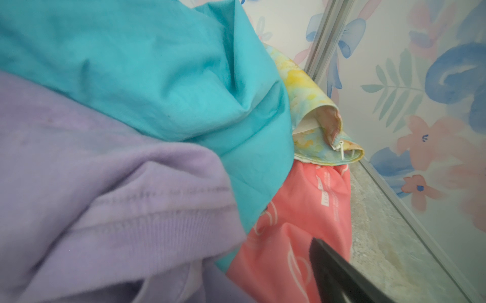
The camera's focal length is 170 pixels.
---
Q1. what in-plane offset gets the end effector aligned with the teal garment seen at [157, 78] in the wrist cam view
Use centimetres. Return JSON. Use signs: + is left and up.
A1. {"left_cm": 3.4, "up_cm": 8.0}

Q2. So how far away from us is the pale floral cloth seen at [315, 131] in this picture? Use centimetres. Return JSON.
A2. {"answer_cm": 18.5}

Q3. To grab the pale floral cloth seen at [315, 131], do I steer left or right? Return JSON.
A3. {"answer": "right"}

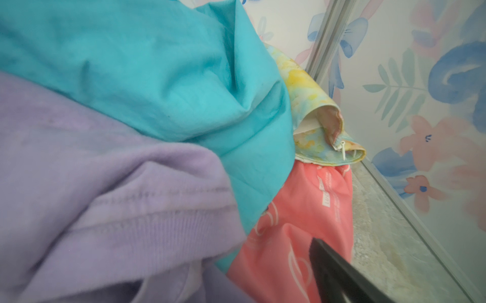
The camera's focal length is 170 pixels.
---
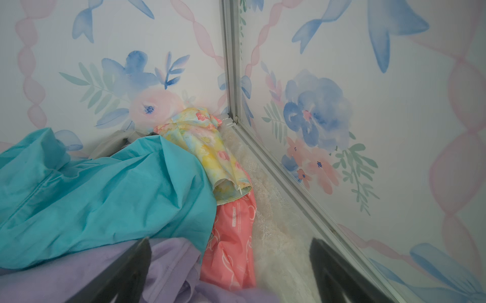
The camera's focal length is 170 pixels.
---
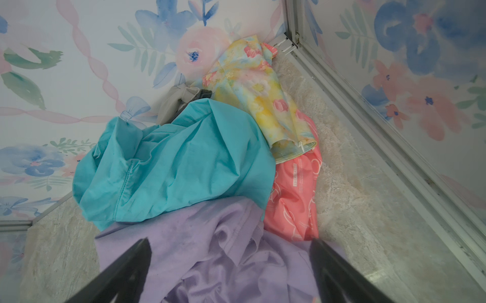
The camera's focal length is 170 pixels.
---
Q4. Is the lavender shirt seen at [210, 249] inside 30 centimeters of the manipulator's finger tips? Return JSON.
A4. {"answer": true}

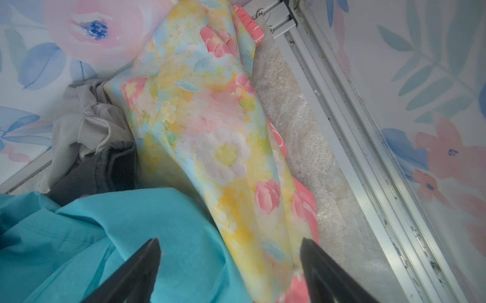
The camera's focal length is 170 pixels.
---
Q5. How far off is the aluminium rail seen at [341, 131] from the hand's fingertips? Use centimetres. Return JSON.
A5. {"answer_cm": 22.3}

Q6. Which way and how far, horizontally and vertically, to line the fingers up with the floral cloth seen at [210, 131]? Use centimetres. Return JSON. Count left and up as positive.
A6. {"left_cm": 1.7, "up_cm": 3.1}

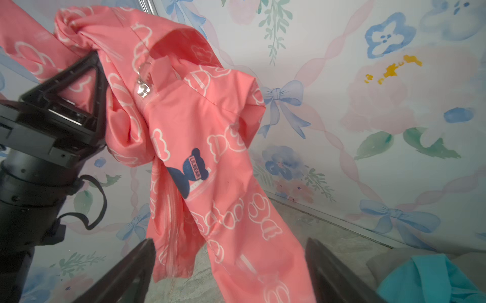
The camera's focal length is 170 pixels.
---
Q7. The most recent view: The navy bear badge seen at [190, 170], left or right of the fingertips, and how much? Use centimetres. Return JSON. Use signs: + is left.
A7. {"left_cm": 3.6}

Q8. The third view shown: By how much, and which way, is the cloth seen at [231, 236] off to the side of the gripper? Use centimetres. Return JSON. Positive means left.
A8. {"left_cm": -0.4}

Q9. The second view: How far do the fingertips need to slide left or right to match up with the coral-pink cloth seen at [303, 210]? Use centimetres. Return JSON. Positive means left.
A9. {"left_cm": -6.1}

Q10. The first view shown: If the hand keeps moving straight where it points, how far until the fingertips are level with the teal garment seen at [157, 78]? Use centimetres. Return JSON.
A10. {"answer_cm": 2.9}

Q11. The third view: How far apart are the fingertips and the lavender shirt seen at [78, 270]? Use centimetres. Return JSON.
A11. {"answer_cm": 19.0}

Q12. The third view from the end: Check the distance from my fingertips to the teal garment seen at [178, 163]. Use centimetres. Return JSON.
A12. {"answer_cm": 16.7}

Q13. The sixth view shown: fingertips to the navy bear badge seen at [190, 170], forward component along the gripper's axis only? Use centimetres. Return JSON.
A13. {"answer_cm": 7.7}

